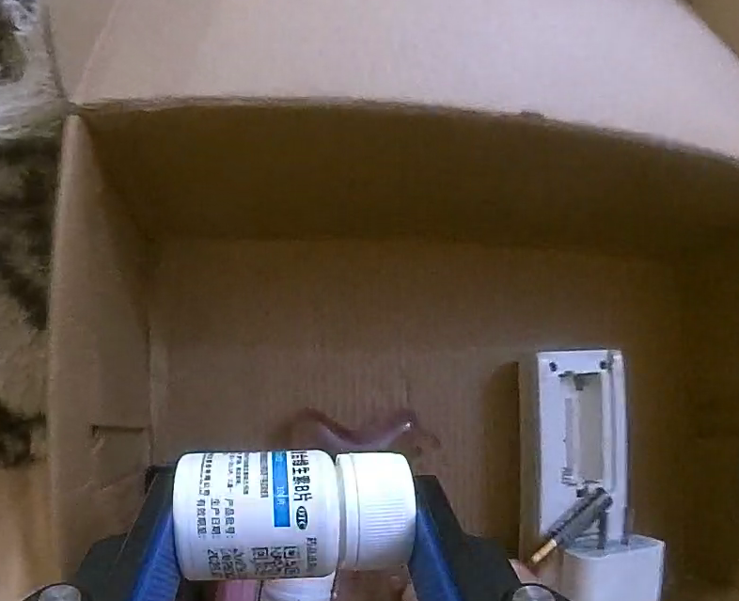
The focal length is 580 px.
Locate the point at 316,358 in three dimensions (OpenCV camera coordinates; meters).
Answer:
(-0.021, 0.023, 0.226)

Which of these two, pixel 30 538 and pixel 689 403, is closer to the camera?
pixel 30 538

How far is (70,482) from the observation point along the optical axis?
4.57 inches

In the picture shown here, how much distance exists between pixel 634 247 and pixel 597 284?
0.093ft

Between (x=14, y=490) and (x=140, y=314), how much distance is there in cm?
9.8

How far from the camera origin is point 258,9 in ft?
0.522

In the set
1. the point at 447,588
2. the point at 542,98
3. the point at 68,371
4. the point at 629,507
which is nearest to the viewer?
the point at 447,588

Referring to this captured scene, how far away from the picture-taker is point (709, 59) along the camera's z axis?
209mm

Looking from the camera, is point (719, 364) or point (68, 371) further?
point (719, 364)

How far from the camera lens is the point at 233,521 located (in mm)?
94

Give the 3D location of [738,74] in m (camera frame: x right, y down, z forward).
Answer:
(0.170, -0.103, 0.210)

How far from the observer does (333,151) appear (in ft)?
0.531

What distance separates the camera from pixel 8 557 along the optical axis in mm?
185

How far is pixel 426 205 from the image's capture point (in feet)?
0.681

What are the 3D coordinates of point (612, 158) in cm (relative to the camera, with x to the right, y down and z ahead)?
(7.8, -4.5, 16.9)

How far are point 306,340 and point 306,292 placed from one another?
0.74 inches

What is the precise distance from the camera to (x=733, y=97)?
7.62 inches

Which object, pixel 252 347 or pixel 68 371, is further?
pixel 252 347

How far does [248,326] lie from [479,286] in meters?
0.098

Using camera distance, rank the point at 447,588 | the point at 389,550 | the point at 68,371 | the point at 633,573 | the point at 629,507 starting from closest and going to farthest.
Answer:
the point at 447,588
the point at 389,550
the point at 68,371
the point at 633,573
the point at 629,507

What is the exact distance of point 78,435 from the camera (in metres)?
0.124

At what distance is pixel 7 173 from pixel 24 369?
0.071m
